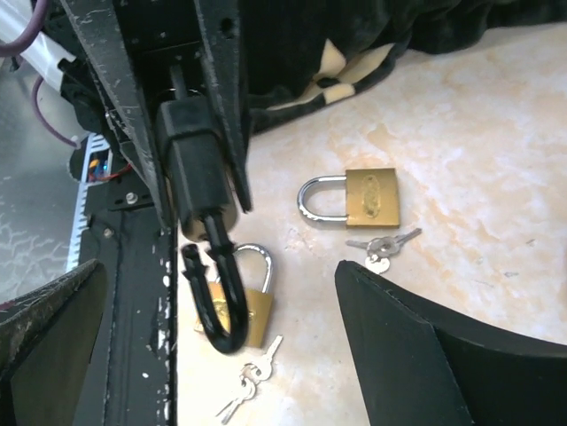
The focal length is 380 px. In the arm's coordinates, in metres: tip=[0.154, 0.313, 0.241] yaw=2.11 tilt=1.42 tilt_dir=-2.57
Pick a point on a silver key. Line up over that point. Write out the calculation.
Silver key: at (246, 394)
Going straight down, the gripper lands at: (224, 268)
Gap right in the image: about -0.032 m (measured in the arm's xy plane; from this camera angle, the point appears right of the landing spot)
Gap up in the image: about -0.018 m
Image right, in the arm's axes = (cos(yaw), sin(yaw)) = (cos(2.11), sin(2.11)) = (-0.513, 0.858)
Image up, in the arm's axes = (-sin(yaw), cos(yaw)) = (-0.858, -0.513)
Move = gap right * image right + gap up * image up = -0.032 * (-0.513, 0.858) + (-0.018) * (-0.858, -0.513) = (0.032, -0.018) m
Target = tip + move = (0.154, 0.313) + (0.032, -0.018) = (0.186, 0.295) m
Distance to move = sqrt(0.032^2 + (-0.018)^2) = 0.037 m
Lined up before moving (within 0.02 m)? 0.037 >= 0.02, so no
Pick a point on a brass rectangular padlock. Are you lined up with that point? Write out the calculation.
Brass rectangular padlock: at (371, 184)
Going straight down, the gripper lands at: (224, 268)
Gap right in the image: about 0.106 m
Gap up in the image: about 0.172 m
Image right, in the arm's axes = (cos(yaw), sin(yaw)) = (cos(2.11), sin(2.11)) = (-0.513, 0.858)
Image up, in the arm's axes = (-sin(yaw), cos(yaw)) = (-0.858, -0.513)
Move = gap right * image right + gap up * image up = 0.106 * (-0.513, 0.858) + 0.172 * (-0.858, -0.513) = (-0.202, 0.003) m
Target = tip + move = (0.154, 0.313) + (-0.202, 0.003) = (-0.048, 0.316) m
Distance to move = sqrt((-0.202)^2 + 0.003^2) = 0.202 m
Lined up (within 0.02 m)? 0.202 >= 0.02, so no
